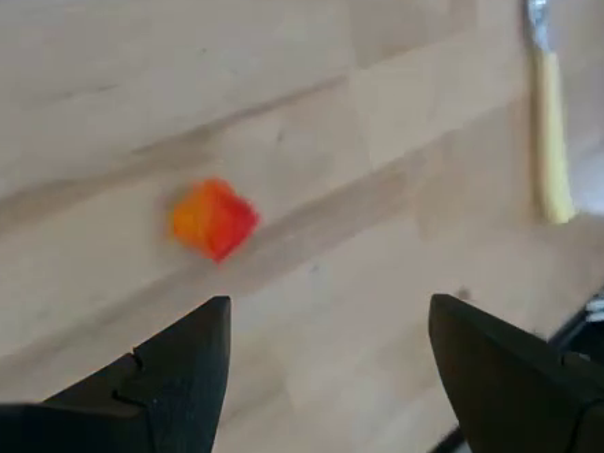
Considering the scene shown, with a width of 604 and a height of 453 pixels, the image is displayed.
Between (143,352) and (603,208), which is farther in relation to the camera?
(603,208)

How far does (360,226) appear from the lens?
0.22m

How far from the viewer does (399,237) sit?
235 mm

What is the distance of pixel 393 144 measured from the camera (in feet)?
0.73

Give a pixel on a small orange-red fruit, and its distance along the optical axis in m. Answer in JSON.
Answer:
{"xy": [211, 218], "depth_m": 0.150}

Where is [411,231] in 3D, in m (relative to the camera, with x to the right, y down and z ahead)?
(0.058, 0.003, 0.240)

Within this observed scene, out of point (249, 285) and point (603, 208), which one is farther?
point (603, 208)

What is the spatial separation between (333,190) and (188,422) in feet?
0.48

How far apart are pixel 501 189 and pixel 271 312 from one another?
0.563ft

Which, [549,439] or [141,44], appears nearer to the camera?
[549,439]

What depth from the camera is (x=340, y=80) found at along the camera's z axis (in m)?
0.20

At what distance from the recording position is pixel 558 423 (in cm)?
6.3

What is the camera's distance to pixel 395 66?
21.6cm

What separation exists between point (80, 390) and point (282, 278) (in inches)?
5.45

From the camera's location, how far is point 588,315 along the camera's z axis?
0.38 metres

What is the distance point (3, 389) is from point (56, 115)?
3.62 inches

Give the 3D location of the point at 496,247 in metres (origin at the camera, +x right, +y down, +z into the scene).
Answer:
(0.123, 0.013, 0.285)

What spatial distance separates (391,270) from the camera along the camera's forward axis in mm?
235
